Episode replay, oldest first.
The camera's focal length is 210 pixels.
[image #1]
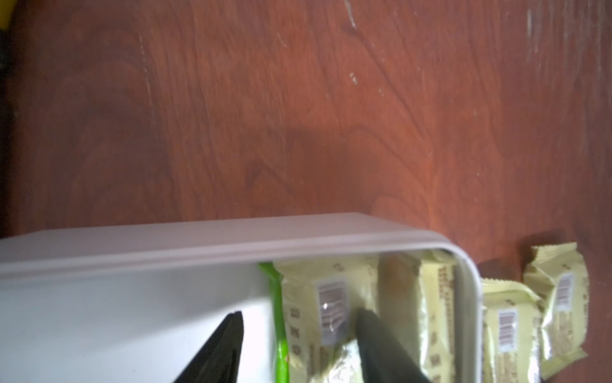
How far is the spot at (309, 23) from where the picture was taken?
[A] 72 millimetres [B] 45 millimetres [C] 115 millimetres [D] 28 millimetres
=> [C] 115 millimetres
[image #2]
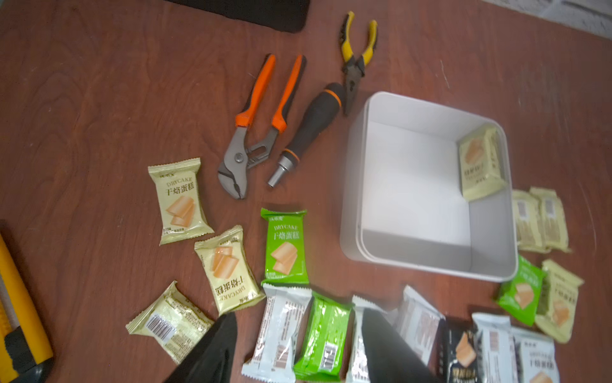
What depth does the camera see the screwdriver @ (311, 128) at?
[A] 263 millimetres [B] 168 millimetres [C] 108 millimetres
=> [A] 263 millimetres
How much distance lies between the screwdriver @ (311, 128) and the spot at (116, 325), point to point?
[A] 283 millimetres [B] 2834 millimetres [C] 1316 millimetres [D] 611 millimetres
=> [A] 283 millimetres
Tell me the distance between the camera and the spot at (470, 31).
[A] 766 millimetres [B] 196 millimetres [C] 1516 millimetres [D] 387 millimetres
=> [D] 387 millimetres
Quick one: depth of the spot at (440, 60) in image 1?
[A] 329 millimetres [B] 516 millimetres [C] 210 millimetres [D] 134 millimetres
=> [D] 134 millimetres
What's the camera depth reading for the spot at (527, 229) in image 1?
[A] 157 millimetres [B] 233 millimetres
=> [A] 157 millimetres
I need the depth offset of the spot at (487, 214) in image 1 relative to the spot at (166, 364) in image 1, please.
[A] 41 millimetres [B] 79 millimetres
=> [A] 41 millimetres
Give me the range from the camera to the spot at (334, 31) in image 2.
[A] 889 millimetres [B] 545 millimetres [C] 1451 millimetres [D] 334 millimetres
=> [D] 334 millimetres
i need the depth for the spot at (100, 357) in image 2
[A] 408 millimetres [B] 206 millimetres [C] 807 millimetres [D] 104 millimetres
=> [B] 206 millimetres
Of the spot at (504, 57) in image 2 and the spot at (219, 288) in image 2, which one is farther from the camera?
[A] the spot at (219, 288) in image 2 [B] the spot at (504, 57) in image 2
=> [B] the spot at (504, 57) in image 2
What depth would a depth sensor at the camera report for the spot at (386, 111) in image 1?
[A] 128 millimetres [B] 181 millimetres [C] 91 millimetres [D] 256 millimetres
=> [A] 128 millimetres
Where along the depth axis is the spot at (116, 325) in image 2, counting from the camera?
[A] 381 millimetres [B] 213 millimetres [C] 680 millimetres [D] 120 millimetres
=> [B] 213 millimetres
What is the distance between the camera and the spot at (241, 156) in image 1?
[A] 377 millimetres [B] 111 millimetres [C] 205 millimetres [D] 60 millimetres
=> [B] 111 millimetres
